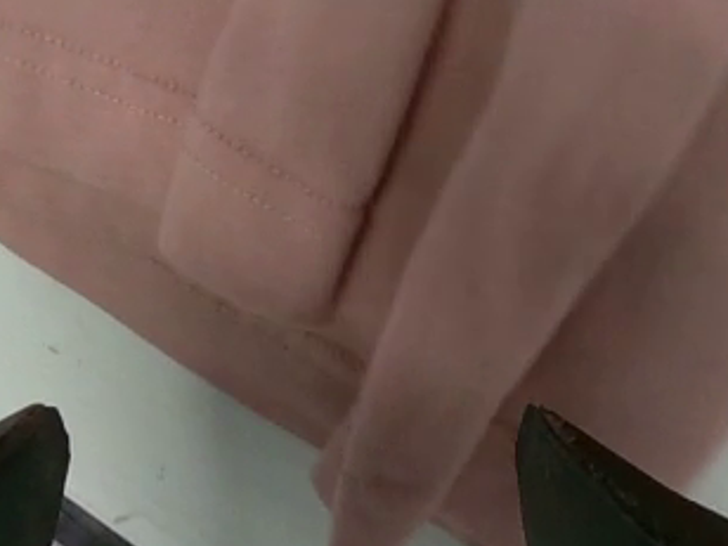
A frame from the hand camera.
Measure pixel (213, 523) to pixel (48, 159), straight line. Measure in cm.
9.2 cm.
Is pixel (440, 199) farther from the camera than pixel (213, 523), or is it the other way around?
Pixel (213, 523).
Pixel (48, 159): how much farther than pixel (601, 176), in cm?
2.8 cm.
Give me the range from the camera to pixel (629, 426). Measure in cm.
17.6 cm.
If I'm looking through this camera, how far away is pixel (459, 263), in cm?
16.8 cm.
